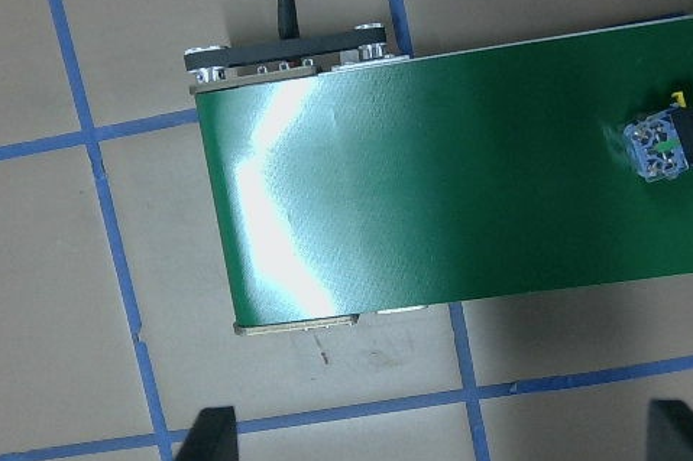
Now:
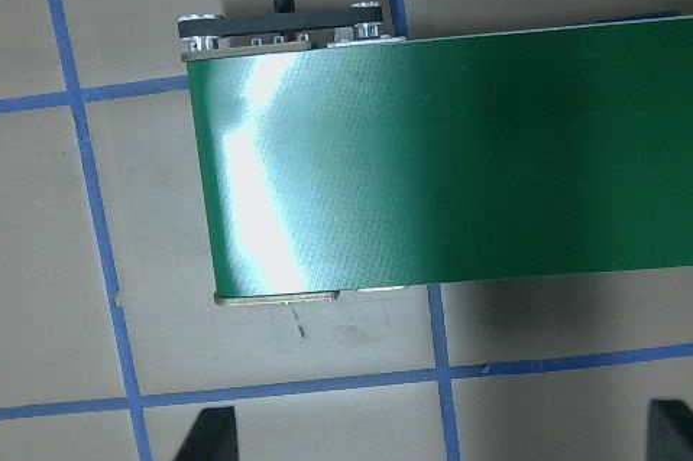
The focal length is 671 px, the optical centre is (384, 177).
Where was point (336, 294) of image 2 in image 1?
[355, 317]
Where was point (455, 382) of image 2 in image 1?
[483, 402]
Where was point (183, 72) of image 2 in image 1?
[192, 105]
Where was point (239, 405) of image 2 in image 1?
[266, 435]
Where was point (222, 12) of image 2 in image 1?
[227, 43]
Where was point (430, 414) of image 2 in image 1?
[460, 436]
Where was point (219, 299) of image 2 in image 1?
[239, 329]
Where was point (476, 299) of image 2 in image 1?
[499, 317]
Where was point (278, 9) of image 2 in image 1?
[283, 36]
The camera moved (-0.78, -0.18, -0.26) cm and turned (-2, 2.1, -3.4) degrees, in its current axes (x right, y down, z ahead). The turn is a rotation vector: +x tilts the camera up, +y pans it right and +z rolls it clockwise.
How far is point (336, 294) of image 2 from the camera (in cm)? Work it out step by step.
In image 1: (355, 317)
Lens distortion: small
Corrected for the turn = (355, 317) rotated by (2, -2.1, 3.4) degrees = (323, 290)
Shift in x = 323 − 336 = -13 px
Pixels from centre = 323 − 384 = -61 px
Depth = (focal length × move right − pixels from centre × move ahead) ÷ shift = (671 × (-0.78) − (-61) × (-0.26)) ÷ (-13) = (-523.38 − 15.86) ÷ (-13) = -539.24 ÷ (-13) = 41.5 cm
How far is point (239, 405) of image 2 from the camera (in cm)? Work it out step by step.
In image 1: (266, 435)
Lens distortion: small
Corrected for the turn = (266, 435) rotated by (2, -2.1, 3.4) degrees = (228, 402)
Shift in x = 228 − 239 = -11 px
Pixels from centre = 228 − 384 = -156 px
Depth = (focal length × move right − pixels from centre × move ahead) ÷ shift = (671 × (-0.78) − (-156) × (-0.26)) ÷ (-11) = (-523.38 − 40.56) ÷ (-11) = -563.94 ÷ (-11) = 51.3 cm
